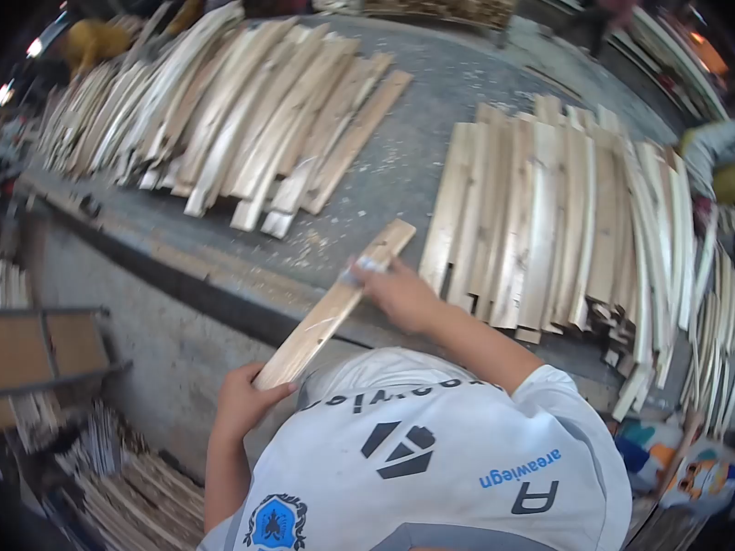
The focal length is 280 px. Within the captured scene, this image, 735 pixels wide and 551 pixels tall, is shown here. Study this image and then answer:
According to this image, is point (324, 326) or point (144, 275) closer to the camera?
point (324, 326)

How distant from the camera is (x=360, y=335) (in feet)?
1.85

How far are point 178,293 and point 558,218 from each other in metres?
1.74

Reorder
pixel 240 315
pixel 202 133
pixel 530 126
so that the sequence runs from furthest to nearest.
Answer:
pixel 240 315 → pixel 530 126 → pixel 202 133

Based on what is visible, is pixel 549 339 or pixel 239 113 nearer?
pixel 239 113

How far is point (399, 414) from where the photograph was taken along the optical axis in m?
0.23

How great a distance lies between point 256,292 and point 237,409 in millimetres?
309

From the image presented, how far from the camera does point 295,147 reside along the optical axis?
20.70 inches

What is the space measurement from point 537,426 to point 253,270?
56.8 cm

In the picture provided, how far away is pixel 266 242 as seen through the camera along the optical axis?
1.892 feet

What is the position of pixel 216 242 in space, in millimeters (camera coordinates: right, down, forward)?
(-346, -79, 580)

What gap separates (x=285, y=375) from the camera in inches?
15.01

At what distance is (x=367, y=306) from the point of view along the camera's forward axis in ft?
1.87

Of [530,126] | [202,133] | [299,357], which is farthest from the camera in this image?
[530,126]

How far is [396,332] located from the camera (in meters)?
0.56

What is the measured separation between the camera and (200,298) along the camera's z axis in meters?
1.35

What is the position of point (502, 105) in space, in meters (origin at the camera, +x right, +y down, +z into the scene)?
(0.367, -0.476, 0.611)

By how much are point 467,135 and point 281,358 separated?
0.61 metres

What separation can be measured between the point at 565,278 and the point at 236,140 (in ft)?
2.26

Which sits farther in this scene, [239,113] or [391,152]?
[391,152]

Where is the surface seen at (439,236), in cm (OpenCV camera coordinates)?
(14.3, -7.8, 54.7)

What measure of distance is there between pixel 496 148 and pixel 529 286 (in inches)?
11.94

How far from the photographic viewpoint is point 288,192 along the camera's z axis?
534 mm
